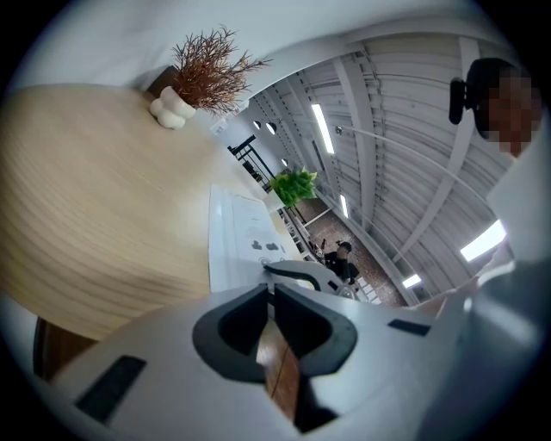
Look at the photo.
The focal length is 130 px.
depth reading for the surface at x=391, y=277 (millimeters) ... 2995
the surface at x=205, y=150 depth from viewpoint (millimeters) ... 403
estimated depth of the surface at x=186, y=138 (millimeters) ... 315
lens-to-surface at x=215, y=288 distance (millimeters) ... 139
